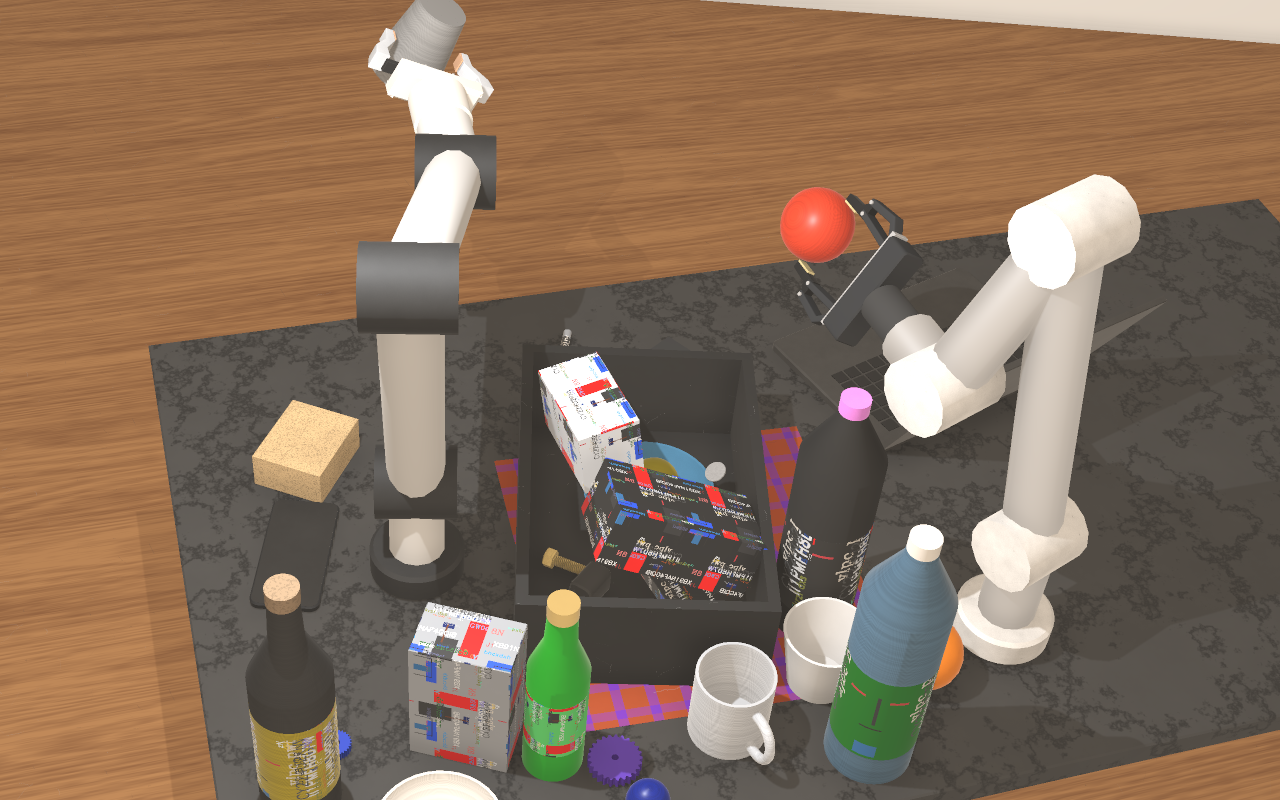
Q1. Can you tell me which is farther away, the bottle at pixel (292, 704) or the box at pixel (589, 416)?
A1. The box

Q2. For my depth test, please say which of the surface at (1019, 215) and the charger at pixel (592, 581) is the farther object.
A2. The charger at pixel (592, 581)

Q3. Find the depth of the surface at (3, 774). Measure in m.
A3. Approx. 2.53 meters

